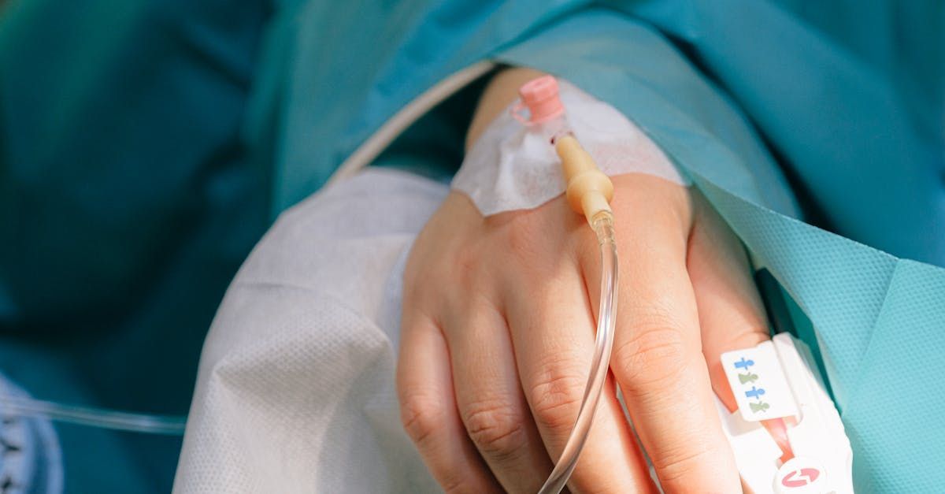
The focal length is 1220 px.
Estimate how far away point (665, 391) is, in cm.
30.3
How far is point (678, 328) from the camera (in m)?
0.313
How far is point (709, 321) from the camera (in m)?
0.330
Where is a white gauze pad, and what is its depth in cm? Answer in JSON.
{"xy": [537, 163], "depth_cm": 35.2}
